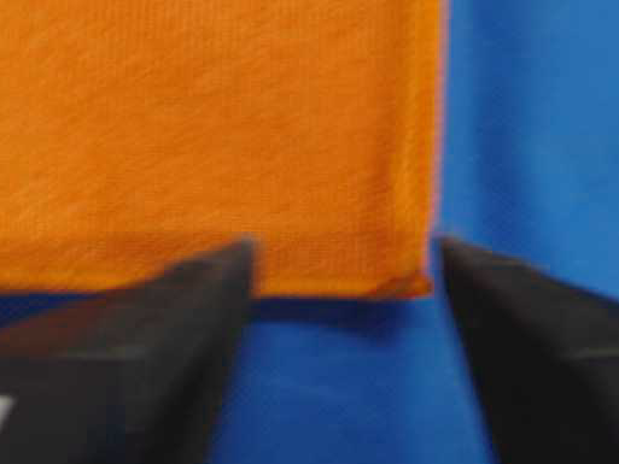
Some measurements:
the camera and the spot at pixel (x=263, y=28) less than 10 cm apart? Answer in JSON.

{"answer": false}

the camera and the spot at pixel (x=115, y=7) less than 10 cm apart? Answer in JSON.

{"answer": false}

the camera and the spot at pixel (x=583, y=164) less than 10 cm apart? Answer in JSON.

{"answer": false}

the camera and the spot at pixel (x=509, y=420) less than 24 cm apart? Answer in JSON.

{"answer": true}

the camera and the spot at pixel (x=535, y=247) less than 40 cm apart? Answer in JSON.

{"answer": true}

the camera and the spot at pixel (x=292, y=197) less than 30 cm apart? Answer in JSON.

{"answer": true}

